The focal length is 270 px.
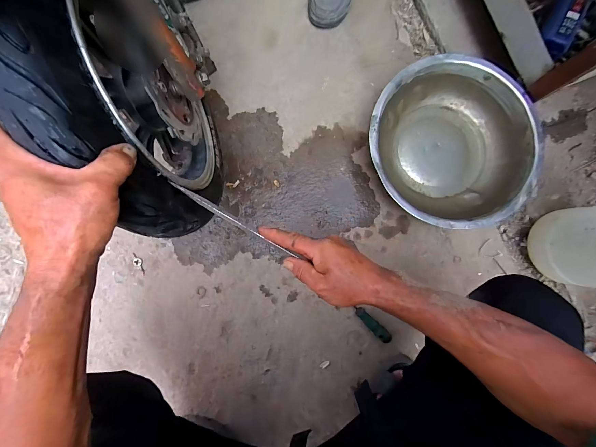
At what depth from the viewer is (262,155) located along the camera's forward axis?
2.117ft

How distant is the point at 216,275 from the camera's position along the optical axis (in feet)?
2.040

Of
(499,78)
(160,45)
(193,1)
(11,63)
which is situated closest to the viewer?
(11,63)

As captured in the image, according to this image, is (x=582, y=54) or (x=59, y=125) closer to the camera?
(x=59, y=125)

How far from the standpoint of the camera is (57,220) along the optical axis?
20.5 centimetres

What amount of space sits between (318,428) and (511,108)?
2.738 ft

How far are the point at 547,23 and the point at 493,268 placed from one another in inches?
21.73

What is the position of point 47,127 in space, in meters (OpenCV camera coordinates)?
(-0.192, -0.073, 0.204)

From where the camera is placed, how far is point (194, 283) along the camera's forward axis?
0.620 m

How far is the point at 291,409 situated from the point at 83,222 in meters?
0.597

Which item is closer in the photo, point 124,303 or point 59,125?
point 59,125

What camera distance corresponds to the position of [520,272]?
26.31 inches

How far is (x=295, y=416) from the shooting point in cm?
60.1

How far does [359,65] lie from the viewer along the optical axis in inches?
26.97

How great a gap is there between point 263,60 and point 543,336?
73.9cm

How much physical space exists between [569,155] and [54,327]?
1.028 meters

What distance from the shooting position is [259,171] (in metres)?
0.642

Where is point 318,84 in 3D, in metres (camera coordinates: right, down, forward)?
(0.052, -0.347, 0.663)

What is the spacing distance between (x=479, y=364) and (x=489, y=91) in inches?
23.86

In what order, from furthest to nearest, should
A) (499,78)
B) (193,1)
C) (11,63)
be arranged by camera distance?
(193,1)
(499,78)
(11,63)

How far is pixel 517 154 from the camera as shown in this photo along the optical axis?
0.595 meters

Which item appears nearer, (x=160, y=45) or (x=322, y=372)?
(x=160, y=45)

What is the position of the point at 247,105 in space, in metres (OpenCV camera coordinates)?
(-0.127, -0.295, 0.665)
